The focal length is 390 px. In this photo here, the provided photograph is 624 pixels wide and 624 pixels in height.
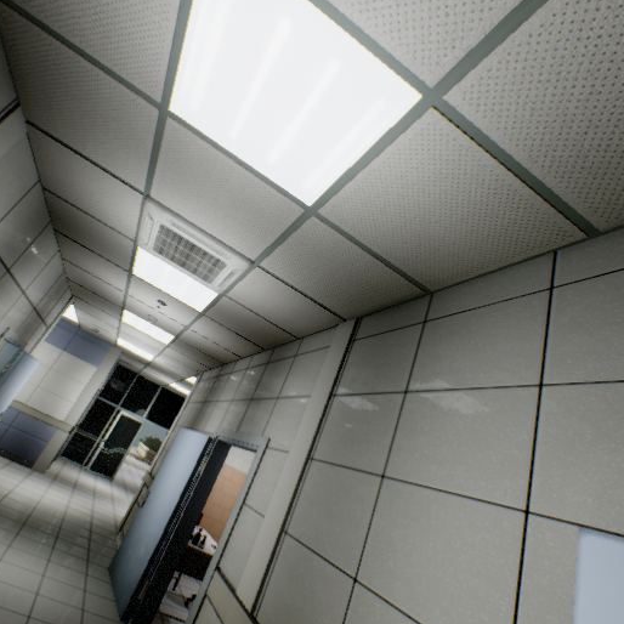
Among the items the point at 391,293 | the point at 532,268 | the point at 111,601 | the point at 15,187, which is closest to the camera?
the point at 532,268

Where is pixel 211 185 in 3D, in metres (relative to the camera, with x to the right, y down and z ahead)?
(-0.66, -0.84, 2.46)

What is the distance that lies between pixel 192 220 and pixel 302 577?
8.12 feet

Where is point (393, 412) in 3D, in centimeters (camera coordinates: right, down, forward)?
(47, 58, 239)

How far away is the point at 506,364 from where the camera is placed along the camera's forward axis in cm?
188

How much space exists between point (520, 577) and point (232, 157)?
7.41ft

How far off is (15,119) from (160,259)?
62.9 inches

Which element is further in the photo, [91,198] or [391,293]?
[91,198]

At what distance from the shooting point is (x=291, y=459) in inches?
121

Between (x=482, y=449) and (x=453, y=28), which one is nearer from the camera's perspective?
(x=453, y=28)

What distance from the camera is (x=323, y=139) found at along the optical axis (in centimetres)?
183

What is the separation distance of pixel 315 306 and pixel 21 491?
7148 mm

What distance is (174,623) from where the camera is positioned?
4952 millimetres

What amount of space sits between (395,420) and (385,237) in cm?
107

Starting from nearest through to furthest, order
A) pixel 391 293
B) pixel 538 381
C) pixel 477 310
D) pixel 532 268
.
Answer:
pixel 538 381 < pixel 532 268 < pixel 477 310 < pixel 391 293

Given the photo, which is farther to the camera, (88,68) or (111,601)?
(111,601)

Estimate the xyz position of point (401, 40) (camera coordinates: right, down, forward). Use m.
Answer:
(0.31, -0.97, 1.34)

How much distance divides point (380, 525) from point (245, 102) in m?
2.18

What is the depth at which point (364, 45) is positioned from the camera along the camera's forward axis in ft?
4.61

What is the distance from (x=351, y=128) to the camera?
1.73 metres

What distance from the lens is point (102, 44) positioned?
69.8 inches

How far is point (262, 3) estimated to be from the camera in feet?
4.50

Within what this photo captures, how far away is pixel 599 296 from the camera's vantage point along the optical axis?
1672 millimetres
